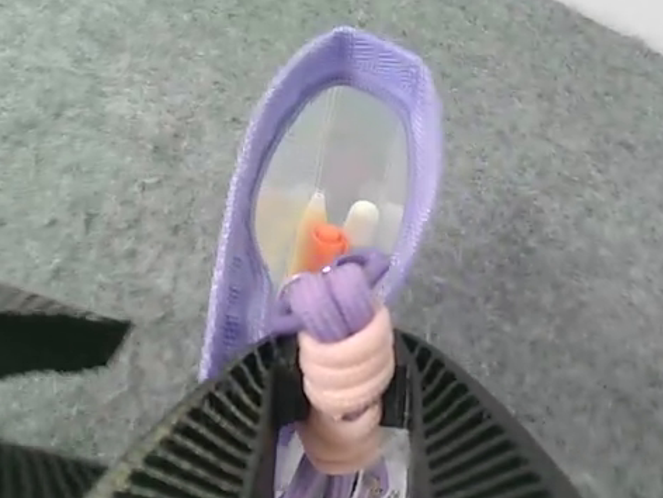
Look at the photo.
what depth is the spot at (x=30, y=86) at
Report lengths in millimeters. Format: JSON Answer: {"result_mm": 408}
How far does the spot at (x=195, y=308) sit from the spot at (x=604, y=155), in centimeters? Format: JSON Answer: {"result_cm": 28.3}
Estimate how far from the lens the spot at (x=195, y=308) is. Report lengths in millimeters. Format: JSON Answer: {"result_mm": 356}
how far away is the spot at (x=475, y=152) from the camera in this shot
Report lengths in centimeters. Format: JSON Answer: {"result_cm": 41.0}
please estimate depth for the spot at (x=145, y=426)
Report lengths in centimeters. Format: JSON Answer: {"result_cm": 33.0}
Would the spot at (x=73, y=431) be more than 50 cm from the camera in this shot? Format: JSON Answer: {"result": false}
